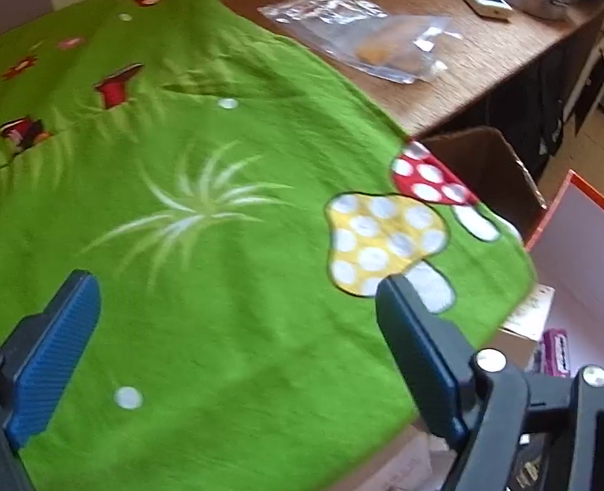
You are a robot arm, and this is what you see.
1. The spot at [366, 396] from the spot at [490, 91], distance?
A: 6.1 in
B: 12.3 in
B
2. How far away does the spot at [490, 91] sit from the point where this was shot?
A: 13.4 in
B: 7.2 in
A
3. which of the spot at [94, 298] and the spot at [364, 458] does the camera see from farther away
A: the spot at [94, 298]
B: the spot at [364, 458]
B
